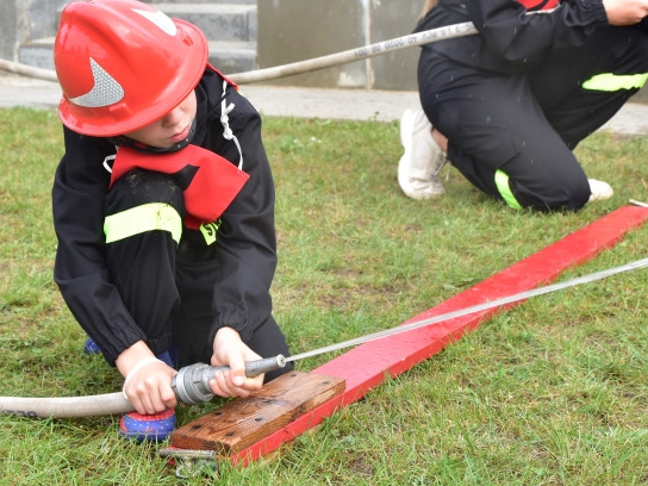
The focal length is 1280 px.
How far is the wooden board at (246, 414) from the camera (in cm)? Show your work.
Edge pixels: (187, 449), (330, 375)
Actual span ≈ 37.0 cm
Apparent span = √((330 - 187)² + (449 - 375)²) = 161 px
Depth = focal length · actual span / apparent span = 1280 · 37.0 / 161 = 294.2 cm
